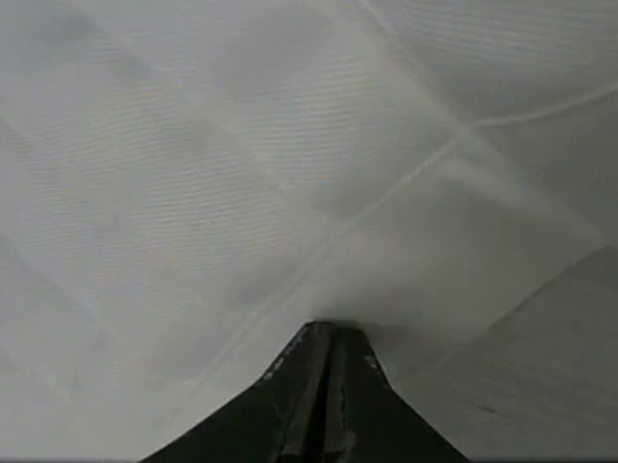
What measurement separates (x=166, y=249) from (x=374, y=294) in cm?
4.8

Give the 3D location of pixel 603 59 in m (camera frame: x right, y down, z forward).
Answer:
(0.044, -0.026, 0.108)

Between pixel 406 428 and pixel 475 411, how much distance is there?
62 mm

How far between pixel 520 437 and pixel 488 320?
28mm

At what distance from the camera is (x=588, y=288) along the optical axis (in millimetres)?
125

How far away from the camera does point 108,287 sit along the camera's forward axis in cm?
17.8

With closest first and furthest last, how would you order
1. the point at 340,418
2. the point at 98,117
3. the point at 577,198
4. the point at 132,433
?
the point at 340,418 → the point at 577,198 → the point at 98,117 → the point at 132,433

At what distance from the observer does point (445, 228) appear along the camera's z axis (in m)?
0.13

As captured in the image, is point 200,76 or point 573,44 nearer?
point 573,44

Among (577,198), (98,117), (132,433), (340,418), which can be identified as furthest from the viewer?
(132,433)

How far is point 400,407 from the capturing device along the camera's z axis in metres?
0.10

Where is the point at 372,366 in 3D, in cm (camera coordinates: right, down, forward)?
(1.0, 2.2, 11.8)

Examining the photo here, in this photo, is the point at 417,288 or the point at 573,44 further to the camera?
the point at 417,288

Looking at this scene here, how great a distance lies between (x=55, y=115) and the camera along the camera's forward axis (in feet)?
0.53

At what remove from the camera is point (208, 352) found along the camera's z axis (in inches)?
6.85

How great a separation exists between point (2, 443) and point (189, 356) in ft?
0.31

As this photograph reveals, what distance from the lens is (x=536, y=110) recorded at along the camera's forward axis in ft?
0.38

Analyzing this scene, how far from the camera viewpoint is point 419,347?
0.480ft

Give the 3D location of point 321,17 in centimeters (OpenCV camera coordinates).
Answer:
(0.2, -3.6, 12.5)

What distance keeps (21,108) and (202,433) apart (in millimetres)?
104

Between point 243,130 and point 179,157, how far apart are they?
1.7 cm

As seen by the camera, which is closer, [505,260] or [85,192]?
[505,260]

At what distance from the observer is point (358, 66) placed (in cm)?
12.5
